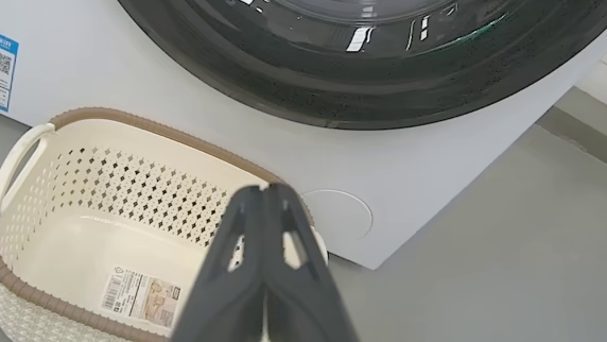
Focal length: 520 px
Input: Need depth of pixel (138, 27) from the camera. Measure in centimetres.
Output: 49.1 centimetres
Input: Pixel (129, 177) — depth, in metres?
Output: 0.576 metres
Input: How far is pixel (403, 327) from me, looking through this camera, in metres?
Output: 0.717 metres
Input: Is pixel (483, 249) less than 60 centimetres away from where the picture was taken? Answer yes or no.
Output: No
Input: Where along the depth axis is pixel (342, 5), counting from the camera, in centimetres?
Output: 47.8 centimetres
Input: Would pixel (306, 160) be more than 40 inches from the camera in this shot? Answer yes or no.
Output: No
